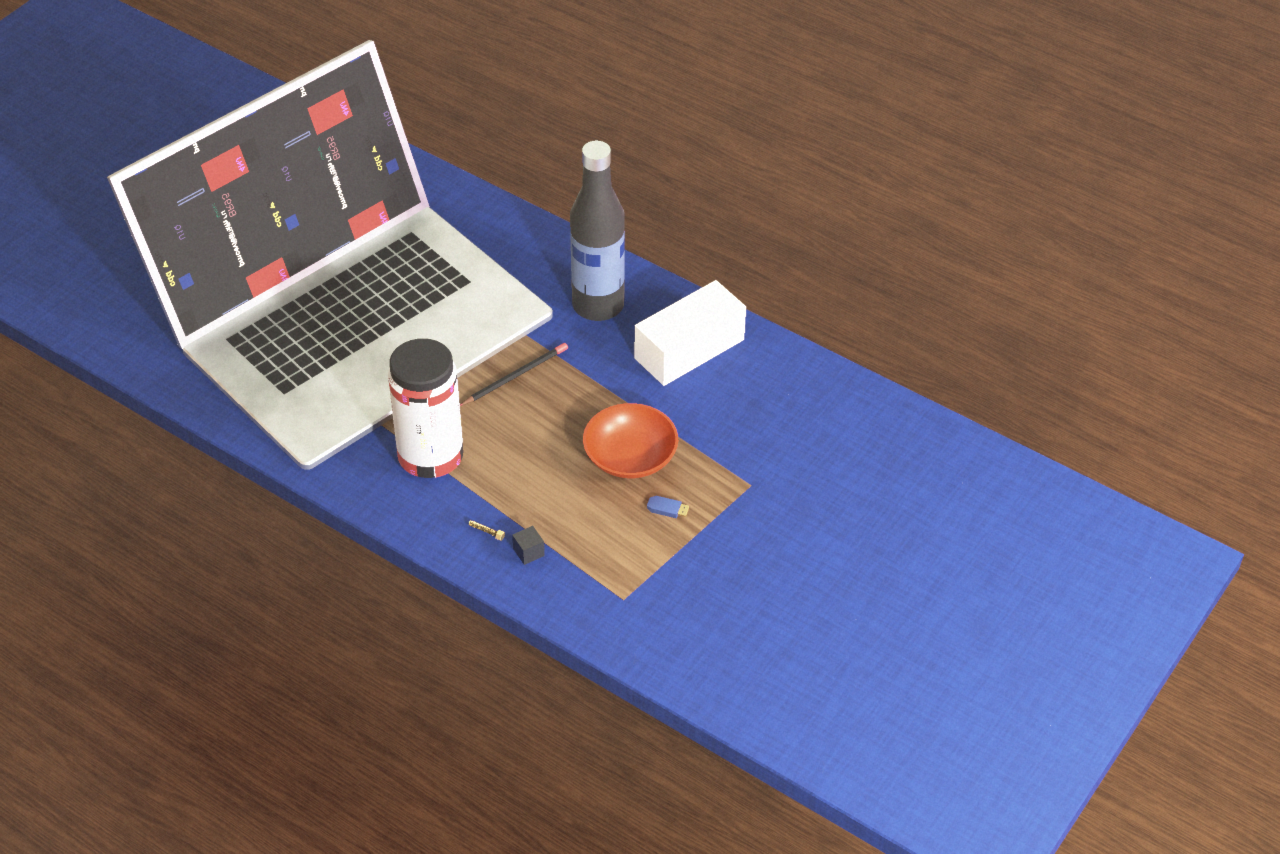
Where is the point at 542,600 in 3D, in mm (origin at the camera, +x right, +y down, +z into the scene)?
(-99, 177, 2184)

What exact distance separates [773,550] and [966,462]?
0.245 metres

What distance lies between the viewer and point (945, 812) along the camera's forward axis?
2.023 meters

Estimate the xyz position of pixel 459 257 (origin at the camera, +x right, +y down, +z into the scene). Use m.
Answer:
(-0.210, -0.197, 2.496)

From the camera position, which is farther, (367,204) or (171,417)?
(367,204)

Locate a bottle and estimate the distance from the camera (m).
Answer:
(597, 239), 2.350 m

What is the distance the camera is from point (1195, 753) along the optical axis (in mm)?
2778

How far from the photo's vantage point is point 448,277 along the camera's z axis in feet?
8.111

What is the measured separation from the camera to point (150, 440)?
10.239 ft

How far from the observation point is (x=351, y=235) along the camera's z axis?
8.190 ft

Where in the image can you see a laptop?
[312, 257]

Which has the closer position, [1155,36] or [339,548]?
[339,548]

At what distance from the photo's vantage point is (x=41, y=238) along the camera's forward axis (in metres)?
2.530

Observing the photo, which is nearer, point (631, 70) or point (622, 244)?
point (622, 244)

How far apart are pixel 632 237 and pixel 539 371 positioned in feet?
3.441

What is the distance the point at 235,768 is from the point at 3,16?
165.3 centimetres

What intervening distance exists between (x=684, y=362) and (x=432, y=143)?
4.272 ft

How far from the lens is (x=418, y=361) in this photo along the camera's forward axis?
7.197 feet

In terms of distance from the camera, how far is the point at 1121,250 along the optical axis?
11.142 ft
